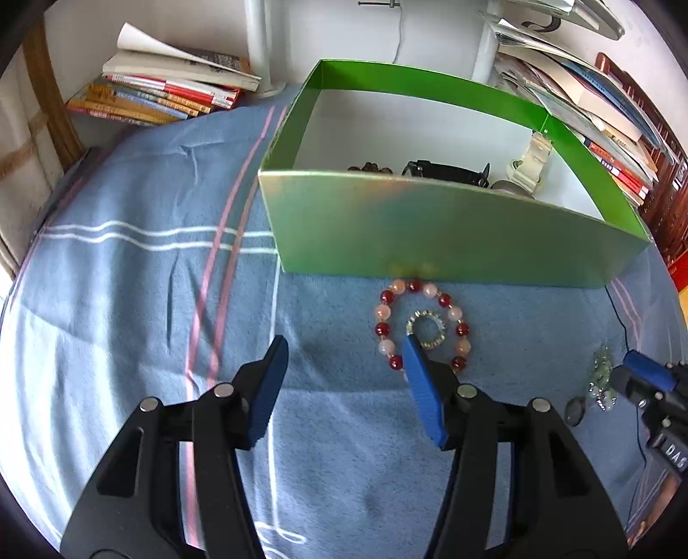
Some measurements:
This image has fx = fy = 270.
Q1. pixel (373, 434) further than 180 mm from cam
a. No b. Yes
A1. a

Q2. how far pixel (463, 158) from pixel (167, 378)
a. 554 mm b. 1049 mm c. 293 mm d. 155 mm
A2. c

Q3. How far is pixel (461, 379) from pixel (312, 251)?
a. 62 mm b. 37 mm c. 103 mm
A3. c

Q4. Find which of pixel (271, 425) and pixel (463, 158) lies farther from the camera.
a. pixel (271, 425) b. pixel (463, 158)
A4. b

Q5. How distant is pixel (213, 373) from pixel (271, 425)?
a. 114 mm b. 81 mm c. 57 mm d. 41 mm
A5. d

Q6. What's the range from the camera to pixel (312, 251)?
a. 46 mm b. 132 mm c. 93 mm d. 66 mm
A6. b

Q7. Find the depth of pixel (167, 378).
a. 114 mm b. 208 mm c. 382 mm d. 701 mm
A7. a

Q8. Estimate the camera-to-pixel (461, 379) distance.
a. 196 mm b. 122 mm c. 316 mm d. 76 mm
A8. b

